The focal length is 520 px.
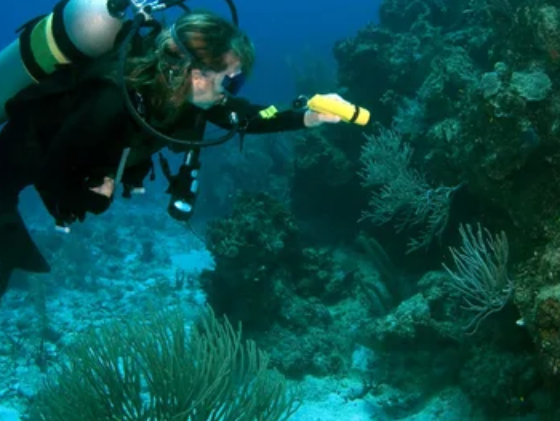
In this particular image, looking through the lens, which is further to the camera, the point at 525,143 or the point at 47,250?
the point at 47,250

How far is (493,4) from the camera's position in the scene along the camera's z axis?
292 inches

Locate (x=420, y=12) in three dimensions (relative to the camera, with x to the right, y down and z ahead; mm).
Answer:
(3335, -4717, 11830)

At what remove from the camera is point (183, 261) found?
533 inches

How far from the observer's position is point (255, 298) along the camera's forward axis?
7.72 meters

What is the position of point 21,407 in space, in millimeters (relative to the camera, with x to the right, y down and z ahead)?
(-3576, 2702, 7913)

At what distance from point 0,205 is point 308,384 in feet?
14.2

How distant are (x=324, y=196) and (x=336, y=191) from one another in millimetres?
326

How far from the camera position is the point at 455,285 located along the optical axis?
17.2 feet

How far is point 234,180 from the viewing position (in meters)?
16.2

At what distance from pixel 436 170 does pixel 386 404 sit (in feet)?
9.67

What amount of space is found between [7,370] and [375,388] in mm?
5873

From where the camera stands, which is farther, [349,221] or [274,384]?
[349,221]

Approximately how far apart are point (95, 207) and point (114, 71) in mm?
902

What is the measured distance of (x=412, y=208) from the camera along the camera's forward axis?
7.42 m

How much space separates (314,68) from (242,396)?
14.4 m

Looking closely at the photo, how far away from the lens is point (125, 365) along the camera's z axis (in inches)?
175

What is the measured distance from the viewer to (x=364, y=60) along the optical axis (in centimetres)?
1017

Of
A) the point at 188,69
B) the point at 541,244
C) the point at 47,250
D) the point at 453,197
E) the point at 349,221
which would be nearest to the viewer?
the point at 188,69

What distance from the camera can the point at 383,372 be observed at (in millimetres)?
6649

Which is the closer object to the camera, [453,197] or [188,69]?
[188,69]

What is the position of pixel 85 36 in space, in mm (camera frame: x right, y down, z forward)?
(-1288, -1165, 3468)

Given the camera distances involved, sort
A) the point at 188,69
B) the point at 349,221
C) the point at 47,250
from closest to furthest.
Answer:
the point at 188,69, the point at 349,221, the point at 47,250
